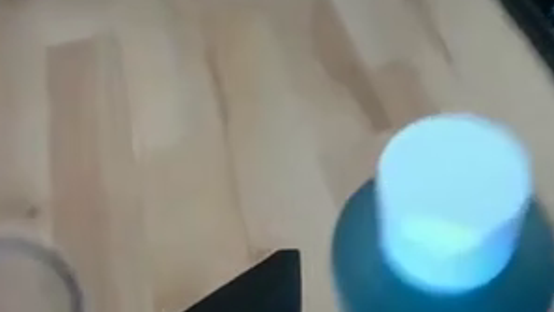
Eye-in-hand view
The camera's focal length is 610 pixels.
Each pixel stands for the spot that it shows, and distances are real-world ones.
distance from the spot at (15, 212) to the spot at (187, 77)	11.5 cm.
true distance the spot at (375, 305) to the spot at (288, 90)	23.7 cm.
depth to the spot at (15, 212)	32.5 cm.
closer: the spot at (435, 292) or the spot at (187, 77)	The spot at (435, 292).
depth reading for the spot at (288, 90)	34.7 cm.
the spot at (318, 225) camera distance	29.0 cm.
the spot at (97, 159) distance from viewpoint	33.7 cm.
